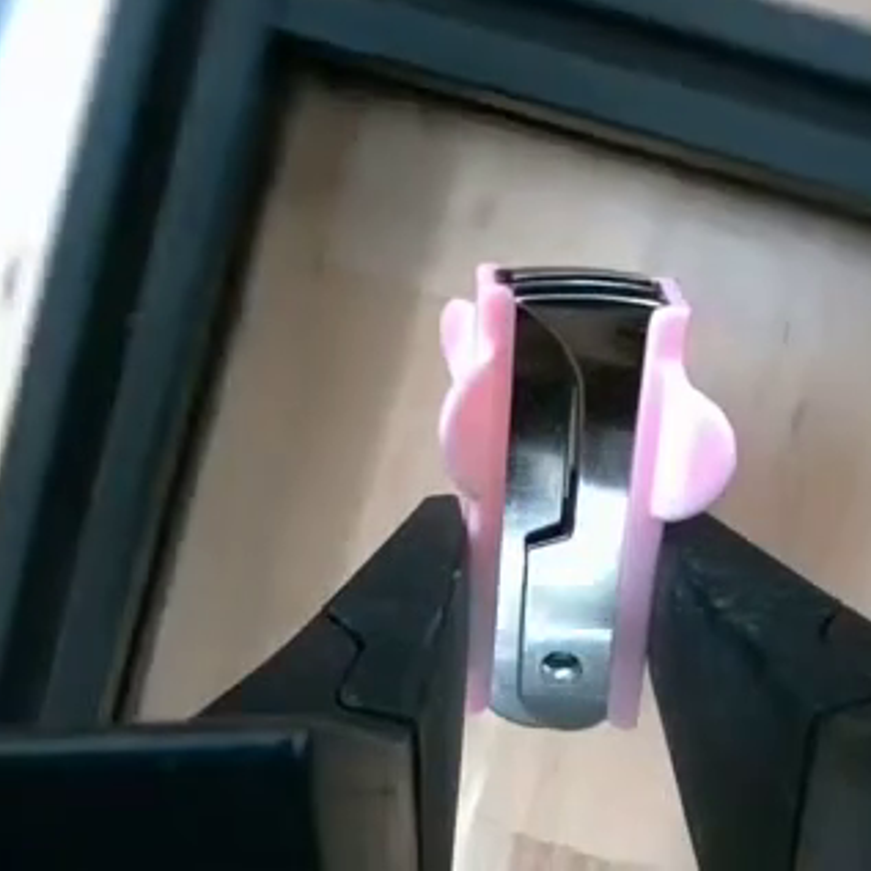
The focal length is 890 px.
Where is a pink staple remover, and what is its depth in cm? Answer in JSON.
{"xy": [586, 440], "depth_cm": 9.4}
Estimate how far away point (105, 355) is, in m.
0.108
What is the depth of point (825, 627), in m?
0.071
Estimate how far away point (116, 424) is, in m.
0.109
